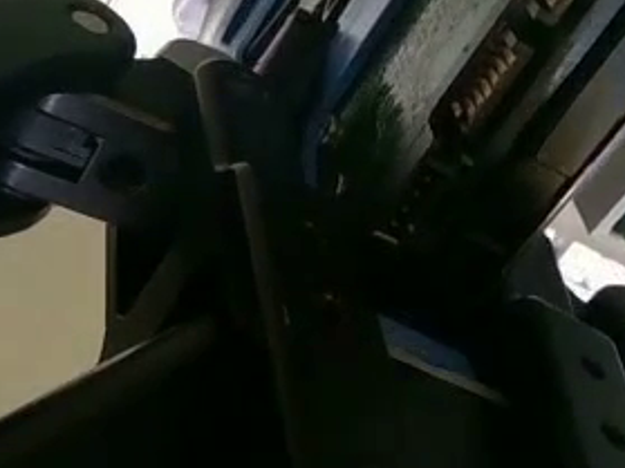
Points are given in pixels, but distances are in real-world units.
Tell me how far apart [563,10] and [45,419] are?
0.072m

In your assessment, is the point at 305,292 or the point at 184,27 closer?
the point at 305,292

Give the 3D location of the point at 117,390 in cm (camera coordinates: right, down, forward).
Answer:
(-1.6, 1.3, 7.7)

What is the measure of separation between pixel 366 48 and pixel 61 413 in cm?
7.9

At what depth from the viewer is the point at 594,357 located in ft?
0.329

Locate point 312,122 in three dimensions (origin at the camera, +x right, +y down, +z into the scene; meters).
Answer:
(0.000, -0.018, 0.137)

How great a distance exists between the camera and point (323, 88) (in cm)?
13.9

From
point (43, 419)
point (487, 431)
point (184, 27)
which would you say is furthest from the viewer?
point (184, 27)

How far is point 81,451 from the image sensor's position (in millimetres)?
71

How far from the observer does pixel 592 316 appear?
120mm

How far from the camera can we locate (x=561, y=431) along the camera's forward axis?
0.088m

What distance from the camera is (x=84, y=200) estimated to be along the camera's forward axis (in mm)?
109

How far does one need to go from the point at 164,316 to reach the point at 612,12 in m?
0.062

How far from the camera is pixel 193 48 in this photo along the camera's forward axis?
0.133 meters

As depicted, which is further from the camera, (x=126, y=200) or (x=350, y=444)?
(x=126, y=200)

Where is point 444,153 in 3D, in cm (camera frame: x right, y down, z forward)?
(1.7, -1.0, 11.1)

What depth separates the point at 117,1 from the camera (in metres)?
0.279

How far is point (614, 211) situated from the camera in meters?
0.285

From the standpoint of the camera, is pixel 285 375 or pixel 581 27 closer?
pixel 285 375

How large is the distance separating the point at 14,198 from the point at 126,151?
1.4cm

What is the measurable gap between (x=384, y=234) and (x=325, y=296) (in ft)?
0.098

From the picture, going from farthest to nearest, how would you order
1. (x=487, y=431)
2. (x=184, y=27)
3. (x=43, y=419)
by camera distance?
(x=184, y=27), (x=487, y=431), (x=43, y=419)
